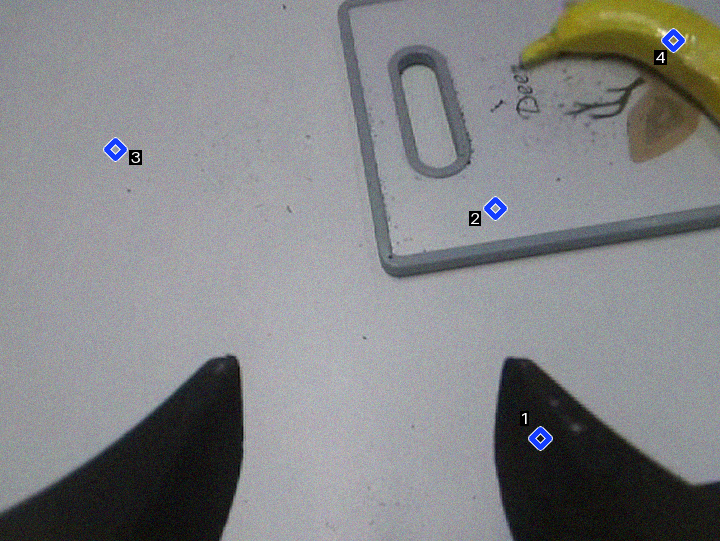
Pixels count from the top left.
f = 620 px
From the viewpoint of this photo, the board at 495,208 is 36.5 centimetres away.
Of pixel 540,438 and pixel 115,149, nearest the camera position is pixel 540,438.
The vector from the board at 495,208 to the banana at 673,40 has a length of 15.1 centimetres.
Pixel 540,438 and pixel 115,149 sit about 37.8 centimetres from each other.
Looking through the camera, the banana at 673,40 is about 37.4 centimetres away.
